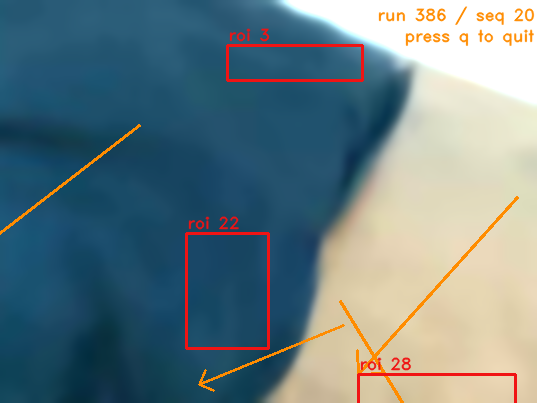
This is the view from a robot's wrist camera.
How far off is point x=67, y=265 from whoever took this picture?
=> 9.7 in
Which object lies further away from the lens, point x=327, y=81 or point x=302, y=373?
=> point x=327, y=81
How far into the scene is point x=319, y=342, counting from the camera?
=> 13.1 in
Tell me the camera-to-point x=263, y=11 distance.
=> 17.9 in
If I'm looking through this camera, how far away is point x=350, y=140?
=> 15.8 in
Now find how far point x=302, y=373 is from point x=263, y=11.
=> 8.6 in
